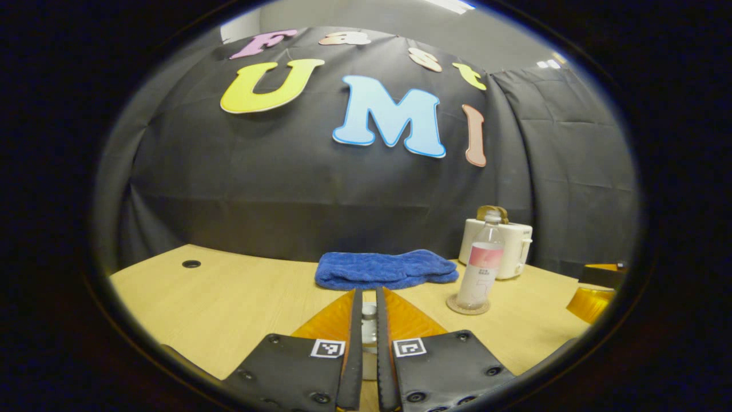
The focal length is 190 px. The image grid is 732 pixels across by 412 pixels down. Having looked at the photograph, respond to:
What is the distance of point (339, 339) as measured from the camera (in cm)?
7.1

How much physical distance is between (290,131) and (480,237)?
1.817 feet

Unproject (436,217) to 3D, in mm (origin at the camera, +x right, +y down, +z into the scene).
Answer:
(233, 19, 569)

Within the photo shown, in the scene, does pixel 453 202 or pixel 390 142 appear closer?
pixel 390 142

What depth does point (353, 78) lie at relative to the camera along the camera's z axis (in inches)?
19.13

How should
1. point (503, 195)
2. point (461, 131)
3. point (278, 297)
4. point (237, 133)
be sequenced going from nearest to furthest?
point (278, 297)
point (237, 133)
point (461, 131)
point (503, 195)

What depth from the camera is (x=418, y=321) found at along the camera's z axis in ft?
0.28

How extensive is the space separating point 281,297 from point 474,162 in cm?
76.7

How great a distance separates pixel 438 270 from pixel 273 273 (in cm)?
40.6

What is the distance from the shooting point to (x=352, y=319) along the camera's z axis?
0.09 m

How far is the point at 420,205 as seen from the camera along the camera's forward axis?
553 mm

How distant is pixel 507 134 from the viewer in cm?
62.3

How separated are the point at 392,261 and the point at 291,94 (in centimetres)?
64.8

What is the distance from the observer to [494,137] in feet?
2.01

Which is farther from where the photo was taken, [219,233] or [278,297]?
[219,233]

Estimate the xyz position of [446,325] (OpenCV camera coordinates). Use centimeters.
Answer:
(13.0, 20.6, 21.7)

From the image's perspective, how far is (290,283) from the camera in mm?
348

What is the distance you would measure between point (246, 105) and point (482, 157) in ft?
2.90

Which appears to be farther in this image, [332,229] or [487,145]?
[487,145]

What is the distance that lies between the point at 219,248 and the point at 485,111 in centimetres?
123.9

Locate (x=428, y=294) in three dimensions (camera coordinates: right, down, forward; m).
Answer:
(0.136, 0.202, 0.343)

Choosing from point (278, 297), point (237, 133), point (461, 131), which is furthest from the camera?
point (461, 131)

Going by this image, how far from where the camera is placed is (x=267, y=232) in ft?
1.52
